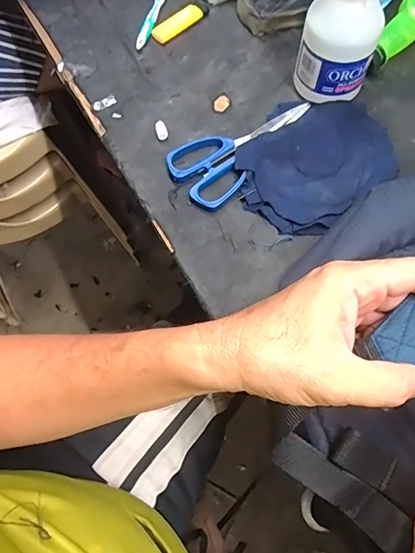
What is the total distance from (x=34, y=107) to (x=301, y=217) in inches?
21.65

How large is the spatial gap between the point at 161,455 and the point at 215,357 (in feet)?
0.902

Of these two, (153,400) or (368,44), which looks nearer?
(153,400)

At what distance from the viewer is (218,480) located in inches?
44.82

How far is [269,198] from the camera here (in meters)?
0.460

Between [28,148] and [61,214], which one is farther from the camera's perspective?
[61,214]

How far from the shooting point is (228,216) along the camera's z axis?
46.1cm

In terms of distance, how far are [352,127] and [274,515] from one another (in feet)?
3.130

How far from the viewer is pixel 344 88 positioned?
0.486 meters

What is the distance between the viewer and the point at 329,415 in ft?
1.058

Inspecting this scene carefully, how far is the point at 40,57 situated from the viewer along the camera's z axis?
727mm

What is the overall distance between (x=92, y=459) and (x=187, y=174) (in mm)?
316

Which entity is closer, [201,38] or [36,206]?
[201,38]

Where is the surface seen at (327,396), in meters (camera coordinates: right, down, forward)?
(0.065, 0.065, 0.239)

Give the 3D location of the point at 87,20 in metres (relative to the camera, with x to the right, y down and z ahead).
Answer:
(-0.157, -0.335, 0.577)

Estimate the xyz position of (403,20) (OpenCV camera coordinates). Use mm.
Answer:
(232, -304, 523)

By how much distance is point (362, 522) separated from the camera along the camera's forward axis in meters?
0.297

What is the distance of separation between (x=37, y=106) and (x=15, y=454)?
1.910ft

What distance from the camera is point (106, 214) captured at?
3.529 feet

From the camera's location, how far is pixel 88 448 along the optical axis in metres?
0.462

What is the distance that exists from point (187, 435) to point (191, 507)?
0.393 feet

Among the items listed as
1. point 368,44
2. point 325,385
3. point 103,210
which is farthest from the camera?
point 103,210

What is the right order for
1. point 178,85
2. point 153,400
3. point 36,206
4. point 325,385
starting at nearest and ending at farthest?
point 325,385 → point 153,400 → point 178,85 → point 36,206
